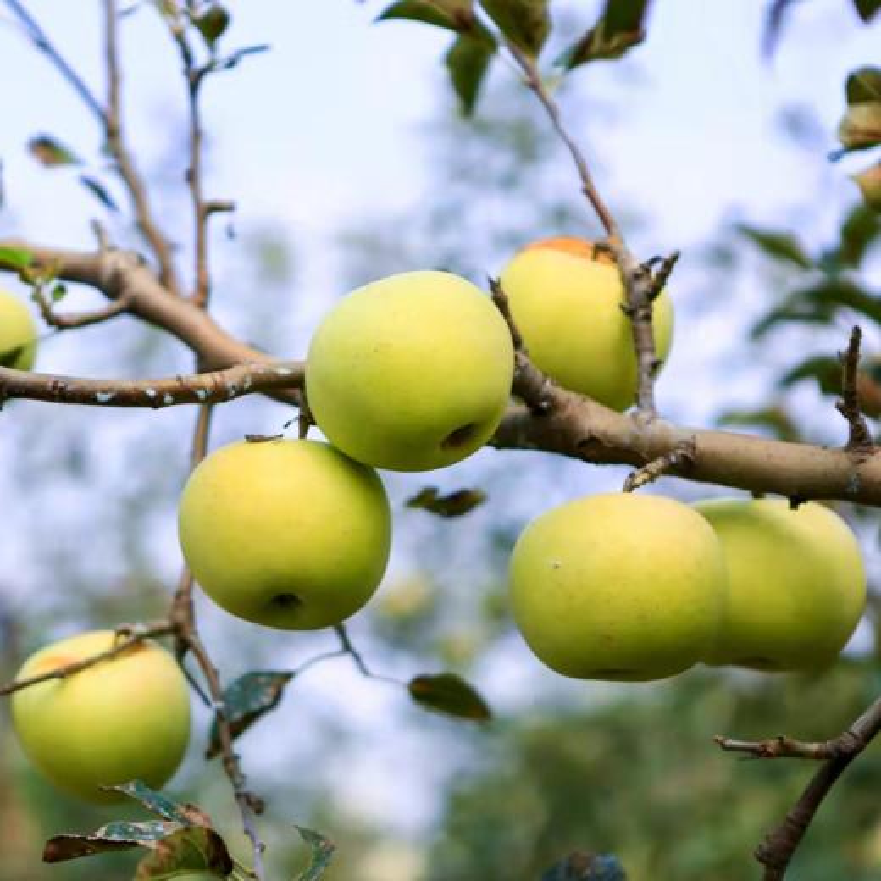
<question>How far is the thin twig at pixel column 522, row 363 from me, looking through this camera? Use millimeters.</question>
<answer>711 millimetres</answer>
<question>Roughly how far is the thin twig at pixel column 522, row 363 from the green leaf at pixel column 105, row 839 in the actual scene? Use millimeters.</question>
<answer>228 millimetres</answer>
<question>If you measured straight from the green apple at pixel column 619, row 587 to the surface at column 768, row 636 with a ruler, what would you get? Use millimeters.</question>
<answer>107 millimetres</answer>
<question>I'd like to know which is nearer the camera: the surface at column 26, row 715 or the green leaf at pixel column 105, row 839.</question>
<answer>The green leaf at pixel column 105, row 839</answer>
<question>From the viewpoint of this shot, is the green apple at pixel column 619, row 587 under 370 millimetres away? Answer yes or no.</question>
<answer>No</answer>
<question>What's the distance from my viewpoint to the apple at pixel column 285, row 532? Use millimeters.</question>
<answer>675 millimetres</answer>
